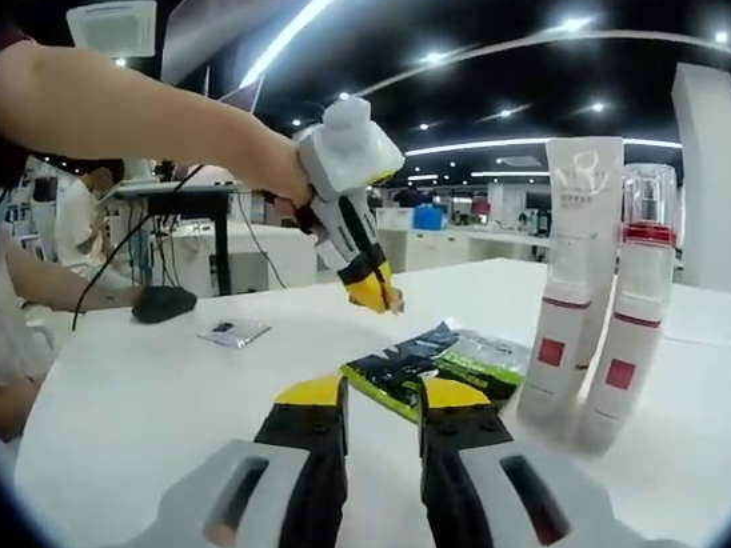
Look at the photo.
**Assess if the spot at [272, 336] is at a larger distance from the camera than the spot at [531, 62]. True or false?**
false

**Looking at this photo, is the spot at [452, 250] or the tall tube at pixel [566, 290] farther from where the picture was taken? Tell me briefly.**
The spot at [452, 250], it's more distant.

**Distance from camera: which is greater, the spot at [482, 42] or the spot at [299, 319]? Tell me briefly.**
The spot at [482, 42] is further away.

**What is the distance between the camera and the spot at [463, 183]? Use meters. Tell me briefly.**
The depth is 5.17 m.

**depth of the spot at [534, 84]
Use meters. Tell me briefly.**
The camera is 2.46 m from the spot at [534, 84].

